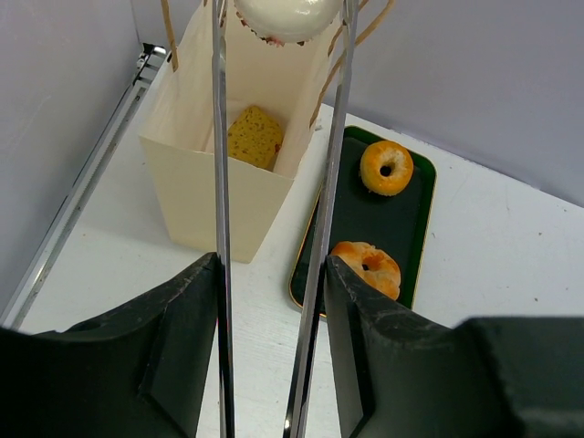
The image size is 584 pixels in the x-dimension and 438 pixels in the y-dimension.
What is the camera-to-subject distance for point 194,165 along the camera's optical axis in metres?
0.255

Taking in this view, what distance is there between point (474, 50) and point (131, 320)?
54.7cm

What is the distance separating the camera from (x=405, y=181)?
1.851 feet

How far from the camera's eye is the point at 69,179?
49.5cm

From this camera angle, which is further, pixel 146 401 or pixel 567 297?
pixel 567 297

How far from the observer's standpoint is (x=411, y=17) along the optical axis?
45.6 cm

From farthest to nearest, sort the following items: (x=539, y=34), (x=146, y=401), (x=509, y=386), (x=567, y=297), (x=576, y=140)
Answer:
(x=567, y=297) → (x=576, y=140) → (x=539, y=34) → (x=146, y=401) → (x=509, y=386)

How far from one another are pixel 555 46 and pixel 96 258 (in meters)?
0.635

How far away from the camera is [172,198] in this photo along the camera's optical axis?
32.4 centimetres

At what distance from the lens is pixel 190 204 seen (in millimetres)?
328

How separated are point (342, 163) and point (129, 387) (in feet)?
1.805

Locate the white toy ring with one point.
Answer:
(283,13)

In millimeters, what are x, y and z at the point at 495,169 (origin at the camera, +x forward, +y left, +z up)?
(668, -395, 100)

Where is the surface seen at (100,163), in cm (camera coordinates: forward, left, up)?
(51.0, 26.4, 8.4)

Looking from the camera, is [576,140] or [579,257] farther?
[579,257]

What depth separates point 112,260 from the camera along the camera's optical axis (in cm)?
46.2

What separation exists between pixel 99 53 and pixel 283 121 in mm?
263

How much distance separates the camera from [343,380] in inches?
3.93
